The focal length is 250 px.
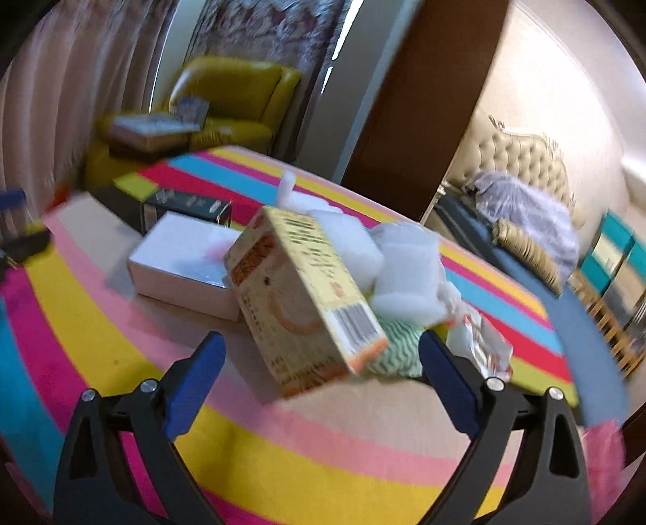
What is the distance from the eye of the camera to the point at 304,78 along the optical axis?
1300 mm

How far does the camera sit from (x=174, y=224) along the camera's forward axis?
179 millimetres

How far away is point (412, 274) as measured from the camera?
18.5 centimetres

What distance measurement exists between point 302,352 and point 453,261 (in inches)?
14.11

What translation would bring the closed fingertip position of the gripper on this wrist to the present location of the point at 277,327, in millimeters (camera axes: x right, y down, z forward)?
(-25, -3, 1)

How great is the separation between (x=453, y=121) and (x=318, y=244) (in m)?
0.673

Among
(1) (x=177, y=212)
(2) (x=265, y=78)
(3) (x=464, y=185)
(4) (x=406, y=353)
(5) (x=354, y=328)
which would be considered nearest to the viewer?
(5) (x=354, y=328)

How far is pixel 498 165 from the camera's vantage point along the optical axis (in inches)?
59.39

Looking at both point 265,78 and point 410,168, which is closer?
point 410,168

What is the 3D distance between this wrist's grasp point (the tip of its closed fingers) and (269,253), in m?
0.053

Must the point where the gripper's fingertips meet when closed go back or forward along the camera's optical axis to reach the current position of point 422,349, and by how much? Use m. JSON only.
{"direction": "back", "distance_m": 0.025}

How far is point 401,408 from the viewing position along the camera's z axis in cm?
15.6

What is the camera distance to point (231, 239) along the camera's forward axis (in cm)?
18.9

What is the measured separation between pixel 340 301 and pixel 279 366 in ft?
0.166

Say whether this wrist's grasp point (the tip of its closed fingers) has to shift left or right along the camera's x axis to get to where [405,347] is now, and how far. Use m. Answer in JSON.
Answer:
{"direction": "right", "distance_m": 0.058}

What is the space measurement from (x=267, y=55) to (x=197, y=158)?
151.3 centimetres

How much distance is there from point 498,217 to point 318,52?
1587 millimetres

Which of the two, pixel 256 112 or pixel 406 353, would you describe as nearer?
pixel 406 353

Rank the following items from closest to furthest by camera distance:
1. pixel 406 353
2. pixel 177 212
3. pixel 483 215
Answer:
pixel 406 353, pixel 177 212, pixel 483 215

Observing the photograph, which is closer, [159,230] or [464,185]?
[159,230]

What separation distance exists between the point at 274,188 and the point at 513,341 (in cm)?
42.9

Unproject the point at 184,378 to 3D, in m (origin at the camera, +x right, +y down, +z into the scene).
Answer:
(-0.048, 0.039, 0.070)

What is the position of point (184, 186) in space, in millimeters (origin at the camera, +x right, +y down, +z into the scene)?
(-196, -112, 303)

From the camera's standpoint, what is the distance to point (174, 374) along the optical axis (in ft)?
0.234

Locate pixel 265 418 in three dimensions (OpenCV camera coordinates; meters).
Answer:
(-0.034, 0.092, 0.126)

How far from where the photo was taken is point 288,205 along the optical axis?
266mm

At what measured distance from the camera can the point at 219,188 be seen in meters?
0.324
